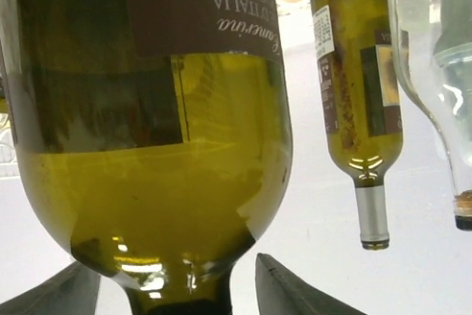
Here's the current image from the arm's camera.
The separation between the fingertips and the wine bottle at (x=152, y=161) measures 2.8 inches.
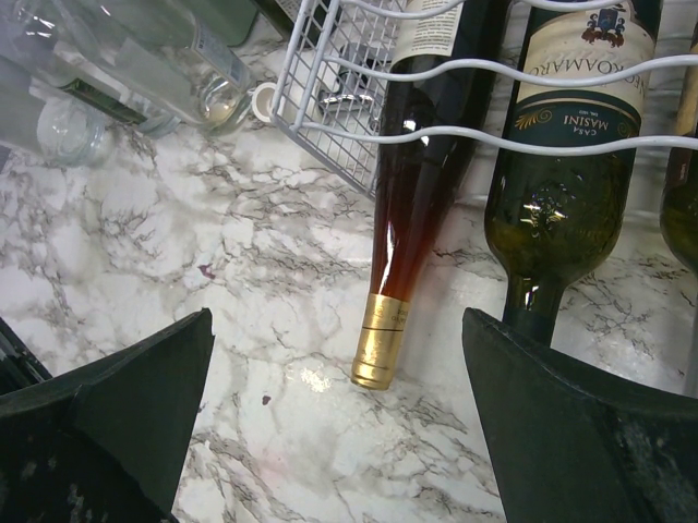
The separation between the fingertips and the dark green bottle at (x=562, y=185) measures 6.0 inches.
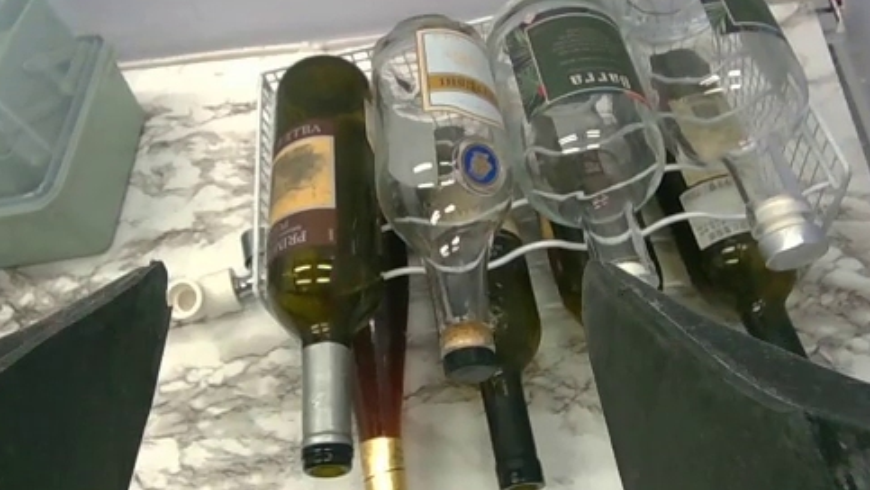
The separation between the fingertips and the gold cap at (x=386, y=480) measures 14.2 inches.
